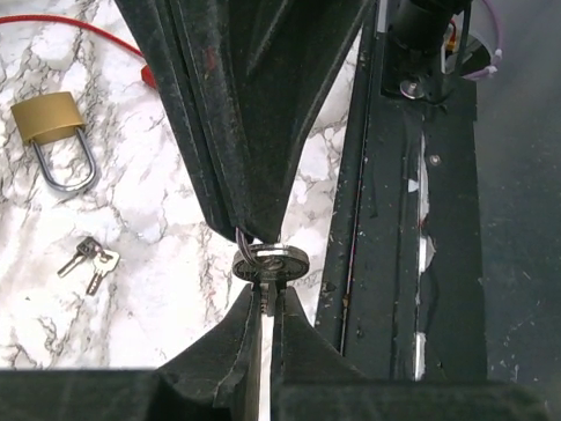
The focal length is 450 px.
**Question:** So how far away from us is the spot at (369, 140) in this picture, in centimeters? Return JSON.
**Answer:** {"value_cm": 49}

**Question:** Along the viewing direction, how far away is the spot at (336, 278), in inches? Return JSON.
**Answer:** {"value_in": 16}

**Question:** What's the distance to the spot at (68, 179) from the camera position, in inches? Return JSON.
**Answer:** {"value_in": 17}

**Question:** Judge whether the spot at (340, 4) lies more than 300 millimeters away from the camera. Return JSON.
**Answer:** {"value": false}

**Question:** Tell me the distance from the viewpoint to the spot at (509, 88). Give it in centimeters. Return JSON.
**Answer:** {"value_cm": 55}

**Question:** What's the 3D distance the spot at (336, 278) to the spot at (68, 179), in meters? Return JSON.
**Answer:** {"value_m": 0.26}

